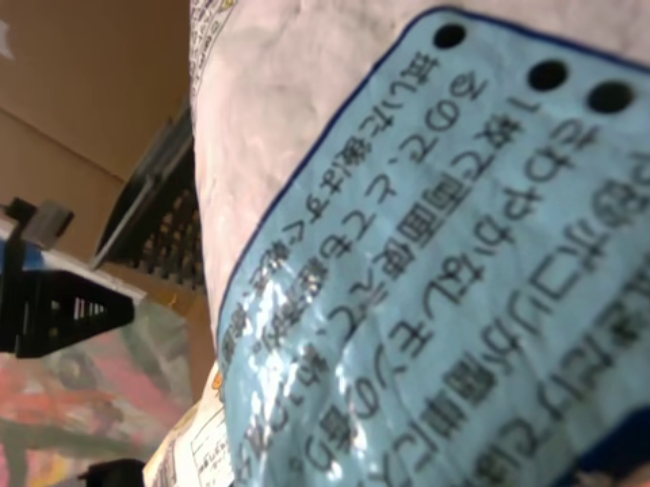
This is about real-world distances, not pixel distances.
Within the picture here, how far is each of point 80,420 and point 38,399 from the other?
11.1 centimetres

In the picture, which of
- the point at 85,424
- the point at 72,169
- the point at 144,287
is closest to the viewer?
the point at 72,169

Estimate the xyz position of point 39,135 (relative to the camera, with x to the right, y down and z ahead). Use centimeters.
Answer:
(-52.0, -19.7, 78.7)

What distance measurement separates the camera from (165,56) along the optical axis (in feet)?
2.586

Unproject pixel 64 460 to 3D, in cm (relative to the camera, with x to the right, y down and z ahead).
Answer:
(-66.4, 55.3, 110.1)

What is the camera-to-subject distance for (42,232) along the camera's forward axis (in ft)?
1.256

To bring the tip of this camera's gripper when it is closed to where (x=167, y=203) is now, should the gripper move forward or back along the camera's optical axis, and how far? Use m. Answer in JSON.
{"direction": "forward", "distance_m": 0.436}

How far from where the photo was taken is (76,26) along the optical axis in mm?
728

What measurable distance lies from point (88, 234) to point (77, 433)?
1.837ft

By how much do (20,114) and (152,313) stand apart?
0.493 meters

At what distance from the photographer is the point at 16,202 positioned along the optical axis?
1.317 ft

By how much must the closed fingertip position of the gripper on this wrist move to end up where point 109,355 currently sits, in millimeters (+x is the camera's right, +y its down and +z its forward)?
(-513, 232, 941)

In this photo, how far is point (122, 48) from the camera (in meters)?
0.762

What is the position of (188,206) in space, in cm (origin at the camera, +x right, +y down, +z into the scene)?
(-16.9, -4.6, 54.3)

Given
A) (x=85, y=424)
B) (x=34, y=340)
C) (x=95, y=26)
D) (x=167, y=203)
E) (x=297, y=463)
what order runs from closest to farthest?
(x=297, y=463) < (x=34, y=340) < (x=167, y=203) < (x=95, y=26) < (x=85, y=424)

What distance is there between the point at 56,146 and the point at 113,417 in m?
0.687

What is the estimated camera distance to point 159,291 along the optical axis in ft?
3.324

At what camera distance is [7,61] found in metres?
0.725

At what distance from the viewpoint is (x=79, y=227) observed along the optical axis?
86.6 centimetres

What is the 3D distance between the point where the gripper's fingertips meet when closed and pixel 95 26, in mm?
851

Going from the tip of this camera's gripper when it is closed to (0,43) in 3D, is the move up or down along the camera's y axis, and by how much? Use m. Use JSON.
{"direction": "up", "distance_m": 0.365}

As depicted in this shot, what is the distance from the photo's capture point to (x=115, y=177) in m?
0.858

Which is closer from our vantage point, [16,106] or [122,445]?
[16,106]

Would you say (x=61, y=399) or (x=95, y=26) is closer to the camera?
(x=95, y=26)

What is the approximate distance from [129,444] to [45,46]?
0.952m

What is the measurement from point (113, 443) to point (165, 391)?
0.655 feet

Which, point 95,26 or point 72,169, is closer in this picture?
point 95,26
